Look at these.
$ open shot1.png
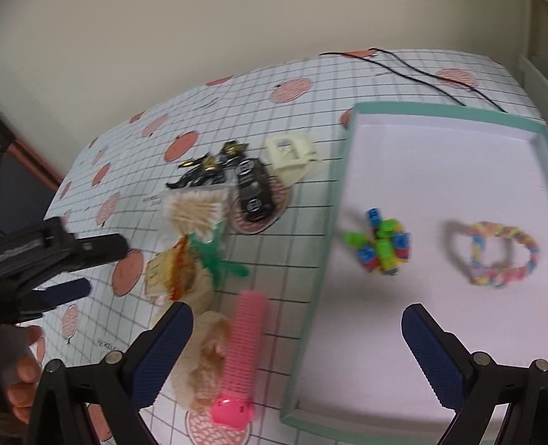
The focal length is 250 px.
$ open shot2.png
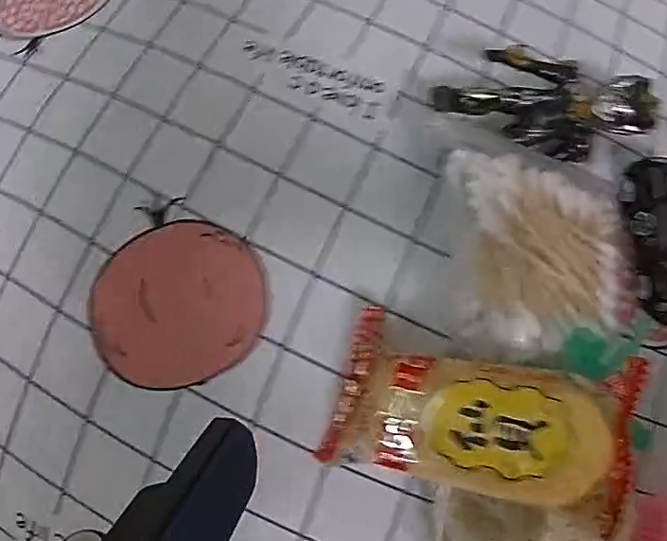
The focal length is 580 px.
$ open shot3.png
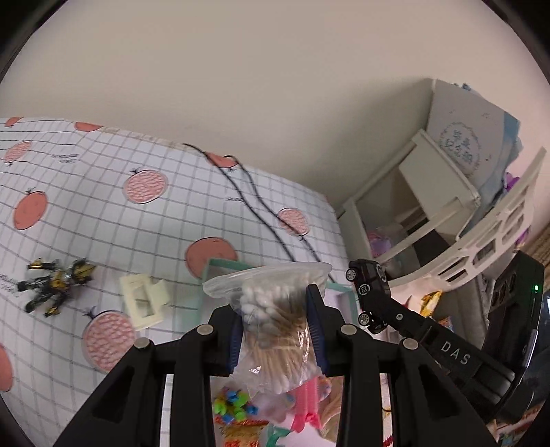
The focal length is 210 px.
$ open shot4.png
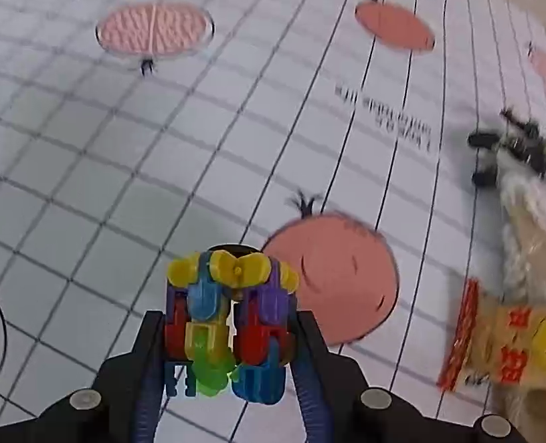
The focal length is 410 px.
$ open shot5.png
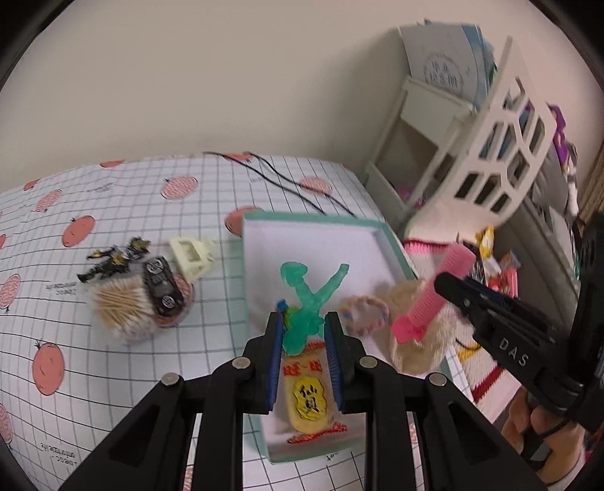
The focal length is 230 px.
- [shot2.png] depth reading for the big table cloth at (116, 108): 0.230 m.
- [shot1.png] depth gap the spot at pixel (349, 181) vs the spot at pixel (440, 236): 0.057 m.
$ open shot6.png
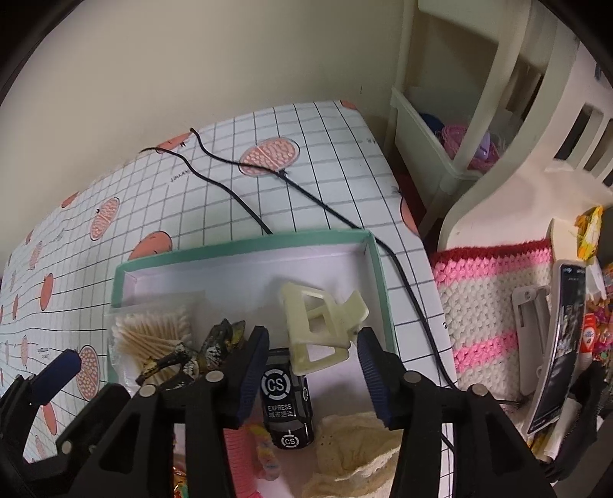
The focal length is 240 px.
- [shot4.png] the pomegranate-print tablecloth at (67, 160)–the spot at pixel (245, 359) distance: 0.134 m.
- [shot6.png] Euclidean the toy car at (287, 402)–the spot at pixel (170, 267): 0.147 m.
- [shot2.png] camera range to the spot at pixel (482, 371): 0.164 m.
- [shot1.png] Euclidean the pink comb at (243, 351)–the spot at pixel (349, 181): 0.168 m.
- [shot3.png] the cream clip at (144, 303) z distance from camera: 0.177 m.
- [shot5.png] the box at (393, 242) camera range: 0.342 m.
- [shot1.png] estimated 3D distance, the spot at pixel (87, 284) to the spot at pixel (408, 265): 0.278 m.
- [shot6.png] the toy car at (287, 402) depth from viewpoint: 0.122 m.
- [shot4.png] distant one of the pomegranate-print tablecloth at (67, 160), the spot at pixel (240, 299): The pomegranate-print tablecloth at (67, 160).
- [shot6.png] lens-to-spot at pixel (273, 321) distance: 0.168 m.
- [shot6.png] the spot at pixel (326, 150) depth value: 0.235 m.
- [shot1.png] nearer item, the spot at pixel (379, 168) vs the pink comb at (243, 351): The pink comb at (243, 351).
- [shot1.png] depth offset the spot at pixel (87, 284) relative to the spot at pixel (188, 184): -0.095 m.
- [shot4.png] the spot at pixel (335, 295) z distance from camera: 0.177 m.
